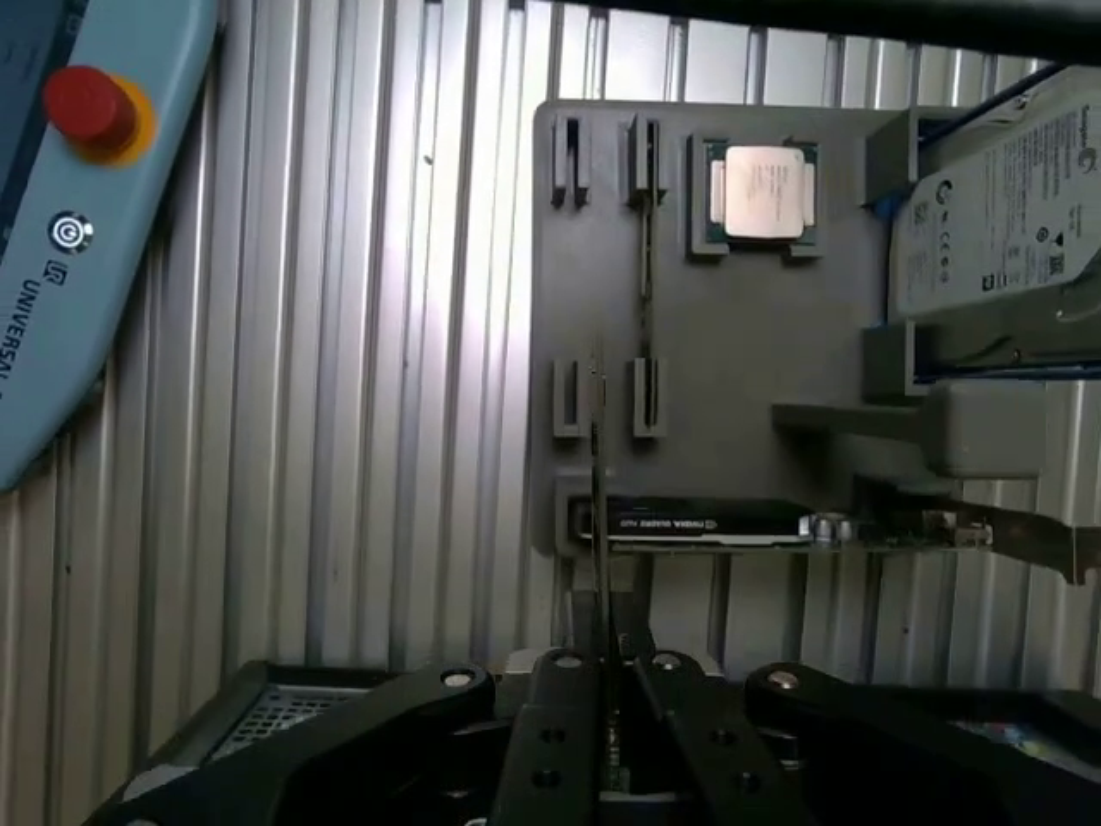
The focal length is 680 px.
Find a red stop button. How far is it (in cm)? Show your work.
Position in the image: (90, 107)
Endpoints: (65, 137), (114, 81)
Size in pixels = sqrt((114 - 65)^2 + (137 - 81)^2) = 74 px
True size ≈ 2.9 cm
Distance from the camera = focal length * true size / size in pixels = 680 * 2.9 / 74 = 26.6 cm
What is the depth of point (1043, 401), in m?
0.193
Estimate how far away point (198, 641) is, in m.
0.324
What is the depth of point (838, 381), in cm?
33.0
